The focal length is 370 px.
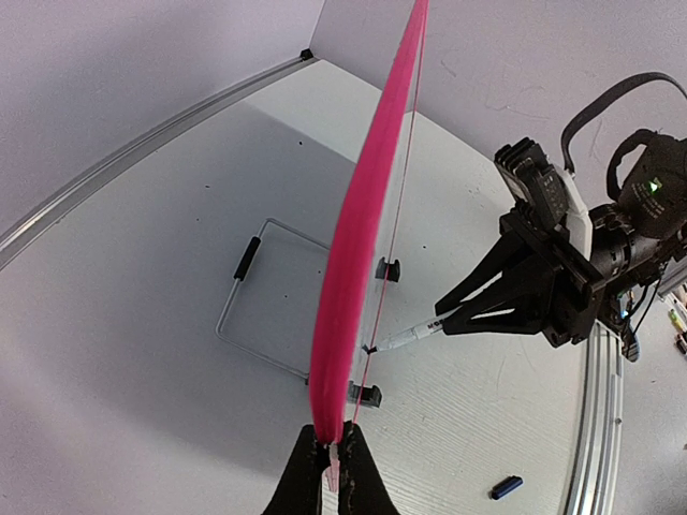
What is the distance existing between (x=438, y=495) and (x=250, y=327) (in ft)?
0.850

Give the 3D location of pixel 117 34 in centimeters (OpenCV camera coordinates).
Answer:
(-25.6, -25.5, 32.7)

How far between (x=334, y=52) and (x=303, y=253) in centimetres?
56.8

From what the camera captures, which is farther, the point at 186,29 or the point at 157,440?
the point at 186,29

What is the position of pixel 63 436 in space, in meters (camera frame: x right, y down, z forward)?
(-0.237, 0.162, 0.231)

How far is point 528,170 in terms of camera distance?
7.14 inches

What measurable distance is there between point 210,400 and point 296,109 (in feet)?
1.581

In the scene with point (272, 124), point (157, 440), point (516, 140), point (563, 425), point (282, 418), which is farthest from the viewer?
point (516, 140)

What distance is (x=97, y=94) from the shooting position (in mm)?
356

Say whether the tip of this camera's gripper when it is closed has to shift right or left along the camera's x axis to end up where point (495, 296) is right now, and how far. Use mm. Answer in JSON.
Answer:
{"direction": "right", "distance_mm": 108}

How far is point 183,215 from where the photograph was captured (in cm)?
40.4

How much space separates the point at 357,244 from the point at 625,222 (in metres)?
0.282

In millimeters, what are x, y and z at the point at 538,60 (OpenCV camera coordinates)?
(392, -365, 561)

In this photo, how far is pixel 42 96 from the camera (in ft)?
0.929

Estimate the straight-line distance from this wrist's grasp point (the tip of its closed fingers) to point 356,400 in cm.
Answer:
25.8

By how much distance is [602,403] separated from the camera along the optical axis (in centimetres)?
41.9

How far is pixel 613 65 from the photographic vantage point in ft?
1.590

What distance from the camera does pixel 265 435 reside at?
0.977 feet

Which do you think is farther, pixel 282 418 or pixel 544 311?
pixel 282 418

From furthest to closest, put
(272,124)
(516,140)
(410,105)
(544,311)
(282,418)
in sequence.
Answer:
(410,105) → (516,140) → (272,124) → (282,418) → (544,311)

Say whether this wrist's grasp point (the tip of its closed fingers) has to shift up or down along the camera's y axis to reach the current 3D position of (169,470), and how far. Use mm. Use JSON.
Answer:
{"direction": "down", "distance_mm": 135}

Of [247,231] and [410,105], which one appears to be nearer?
[247,231]

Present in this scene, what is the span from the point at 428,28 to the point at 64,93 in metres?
0.647

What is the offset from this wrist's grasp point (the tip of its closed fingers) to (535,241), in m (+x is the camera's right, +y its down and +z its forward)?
(0.140, -0.058, 0.136)

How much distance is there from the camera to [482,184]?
2.113ft

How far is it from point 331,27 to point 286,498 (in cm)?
85.9

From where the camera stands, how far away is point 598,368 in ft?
1.508
